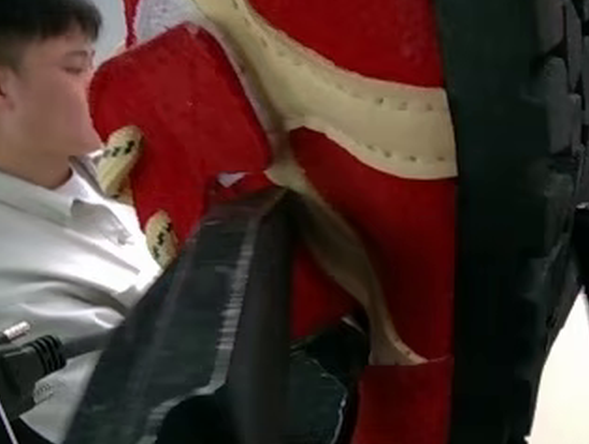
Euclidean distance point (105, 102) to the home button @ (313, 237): not in the image
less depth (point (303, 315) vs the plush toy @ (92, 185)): no plush toy in view
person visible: yes
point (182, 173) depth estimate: 4 inches
